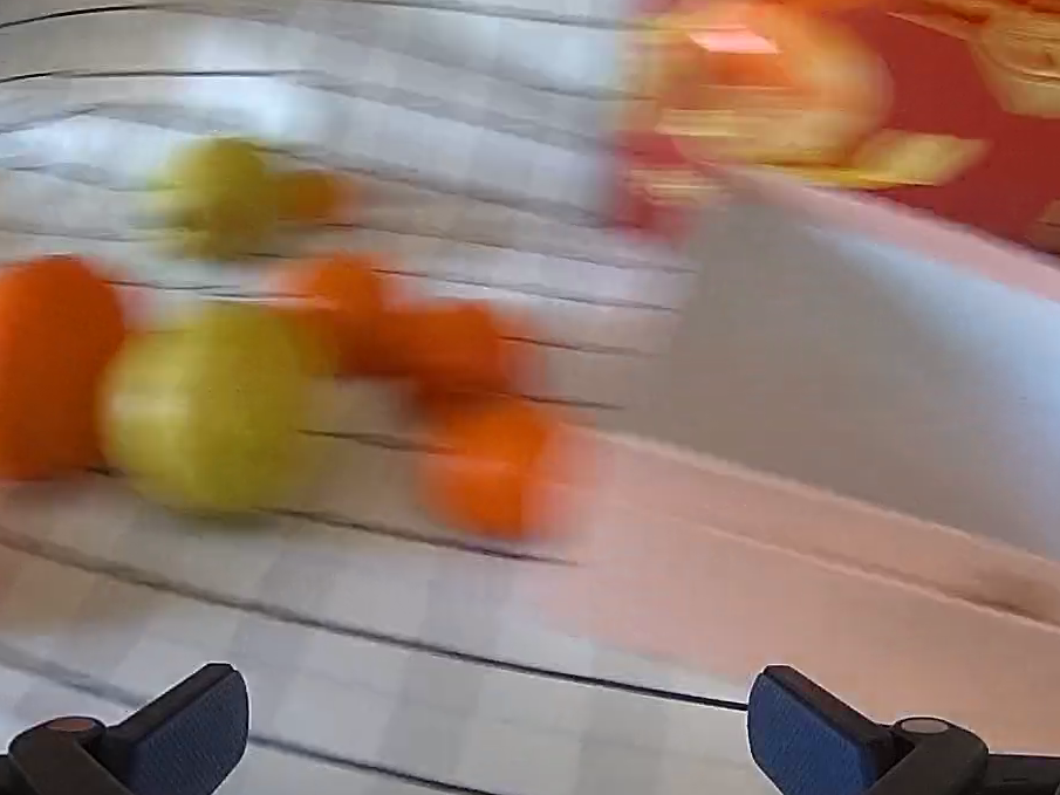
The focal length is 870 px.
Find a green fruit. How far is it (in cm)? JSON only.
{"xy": [206, 402], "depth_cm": 22.3}
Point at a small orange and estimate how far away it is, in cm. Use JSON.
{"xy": [486, 480], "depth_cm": 24.4}
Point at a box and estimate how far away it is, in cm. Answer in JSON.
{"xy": [923, 465], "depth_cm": 29.2}
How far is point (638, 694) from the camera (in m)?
0.216
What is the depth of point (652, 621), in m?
0.231
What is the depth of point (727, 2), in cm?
32.1
